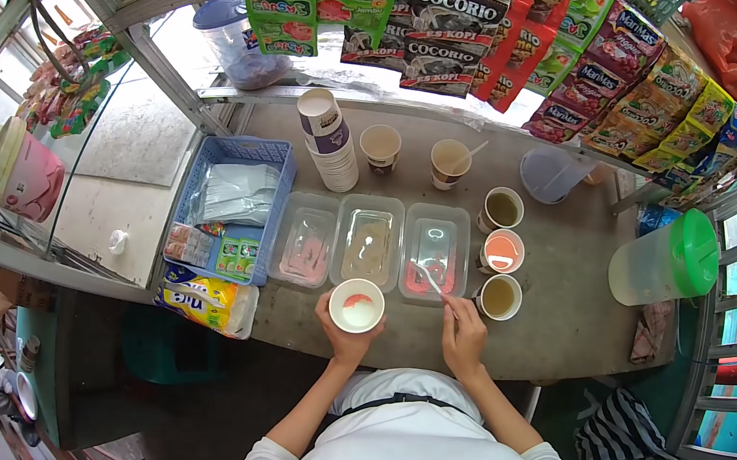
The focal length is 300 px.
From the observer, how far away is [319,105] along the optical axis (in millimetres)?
381

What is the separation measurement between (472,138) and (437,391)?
1.796ft

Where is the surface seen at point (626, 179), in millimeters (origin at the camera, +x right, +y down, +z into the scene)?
(699, -125, 570)

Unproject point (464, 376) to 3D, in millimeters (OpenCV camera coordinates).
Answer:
(146, 222, 396)

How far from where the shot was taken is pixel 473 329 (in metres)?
0.396

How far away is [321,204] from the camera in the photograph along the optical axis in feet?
1.996

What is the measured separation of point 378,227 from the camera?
1.915 ft

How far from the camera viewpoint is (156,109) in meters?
0.611

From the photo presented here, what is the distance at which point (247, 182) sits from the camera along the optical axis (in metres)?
0.570

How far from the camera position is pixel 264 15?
0.730ft

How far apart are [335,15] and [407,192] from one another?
1.385ft

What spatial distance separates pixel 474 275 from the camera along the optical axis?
560mm

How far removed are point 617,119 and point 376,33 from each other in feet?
1.002

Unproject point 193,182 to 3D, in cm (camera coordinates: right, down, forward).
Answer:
(-37.3, -9.9, 55.4)

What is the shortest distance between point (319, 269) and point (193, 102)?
1.334 ft

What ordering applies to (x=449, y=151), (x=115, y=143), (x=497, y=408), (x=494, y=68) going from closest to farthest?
(x=494, y=68) → (x=497, y=408) → (x=449, y=151) → (x=115, y=143)

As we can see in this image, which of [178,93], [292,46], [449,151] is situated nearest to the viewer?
[292,46]

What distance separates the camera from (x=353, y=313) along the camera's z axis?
47.7 centimetres

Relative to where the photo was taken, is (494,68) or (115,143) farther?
(115,143)

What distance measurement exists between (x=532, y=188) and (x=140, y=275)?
85.2cm

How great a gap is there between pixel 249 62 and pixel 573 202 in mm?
765

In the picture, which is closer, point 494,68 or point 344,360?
point 494,68

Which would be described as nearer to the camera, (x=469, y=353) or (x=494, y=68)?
(x=494, y=68)
